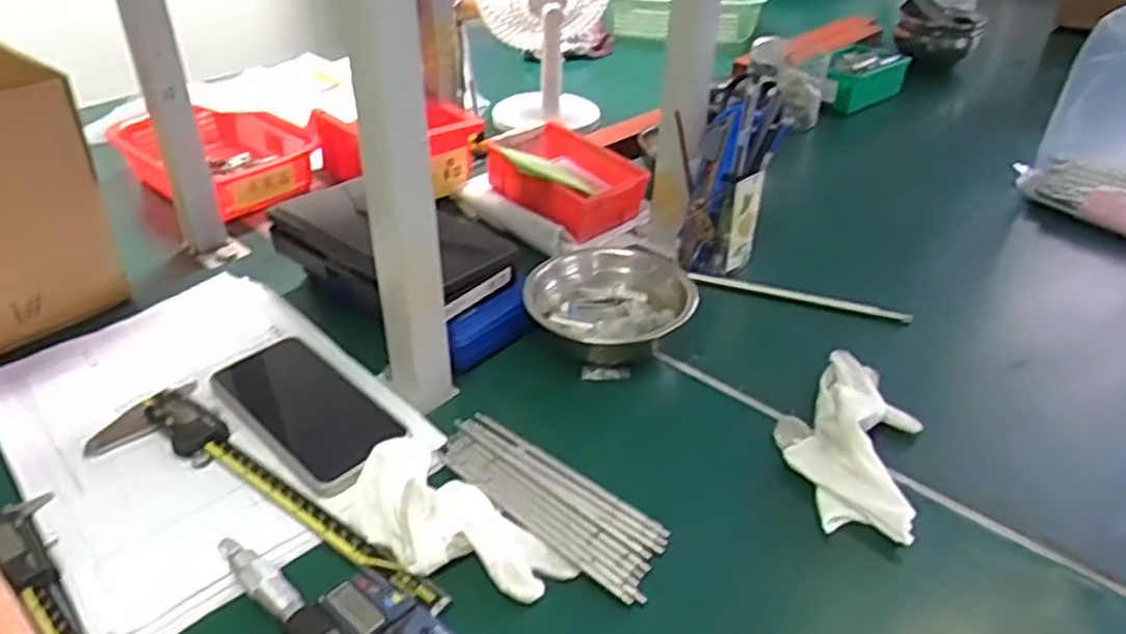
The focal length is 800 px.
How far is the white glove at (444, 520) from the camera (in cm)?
47.3
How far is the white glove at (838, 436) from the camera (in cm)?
53.8
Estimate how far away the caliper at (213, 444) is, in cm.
49.4
